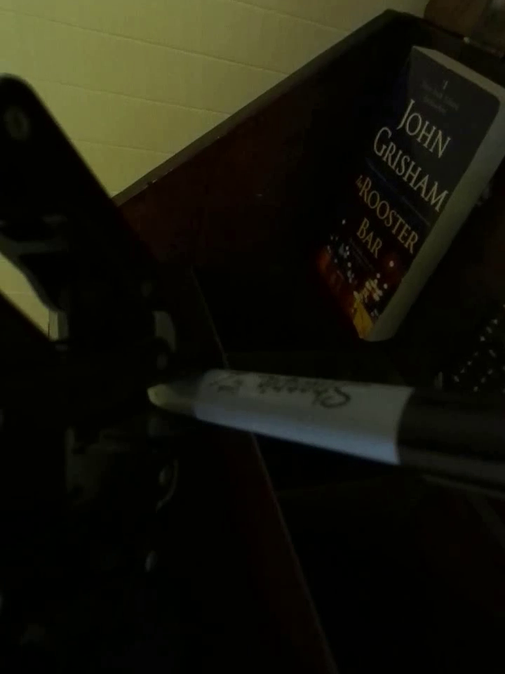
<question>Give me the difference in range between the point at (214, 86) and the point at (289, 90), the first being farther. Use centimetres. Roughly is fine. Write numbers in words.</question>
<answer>Thirty-seven centimetres.</answer>
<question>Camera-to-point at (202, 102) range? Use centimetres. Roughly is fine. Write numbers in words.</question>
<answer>Seventy-nine centimetres.</answer>
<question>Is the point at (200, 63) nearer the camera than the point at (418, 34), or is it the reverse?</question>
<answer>The point at (418, 34).</answer>
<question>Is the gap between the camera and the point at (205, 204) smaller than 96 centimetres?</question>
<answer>Yes.</answer>
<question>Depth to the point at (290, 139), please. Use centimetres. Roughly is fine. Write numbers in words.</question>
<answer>Forty-three centimetres.</answer>
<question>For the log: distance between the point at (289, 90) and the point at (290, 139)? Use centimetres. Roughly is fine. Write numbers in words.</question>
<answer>Four centimetres.</answer>
